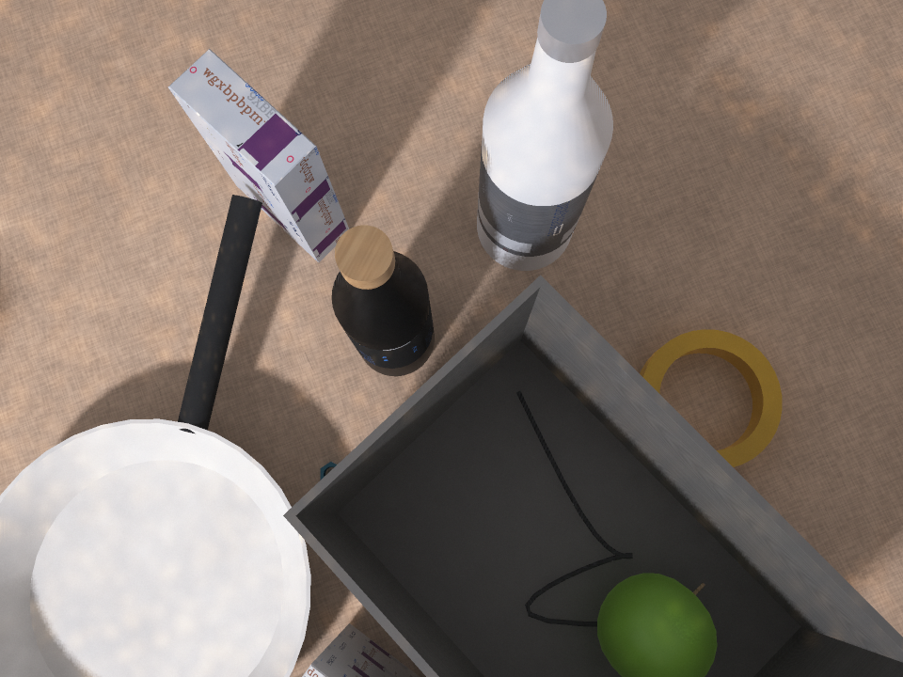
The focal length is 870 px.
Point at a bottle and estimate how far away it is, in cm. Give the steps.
Position in the image: (544, 140)
Opposite edges: (483, 130), (610, 138)
Apparent span = √((610 − 483)² + (138 − 130)²) = 127 px
Actual span ≈ 7.3 cm
Distance from the camera = focal length × actual span / apparent span = 870 × 7.3 / 127 = 50.0 cm
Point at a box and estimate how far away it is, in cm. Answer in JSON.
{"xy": [262, 153], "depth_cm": 52.3}
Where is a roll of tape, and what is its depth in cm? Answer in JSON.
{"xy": [750, 369], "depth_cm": 64.6}
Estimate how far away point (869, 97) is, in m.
0.708
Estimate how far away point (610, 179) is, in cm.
69.6
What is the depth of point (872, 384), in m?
0.663
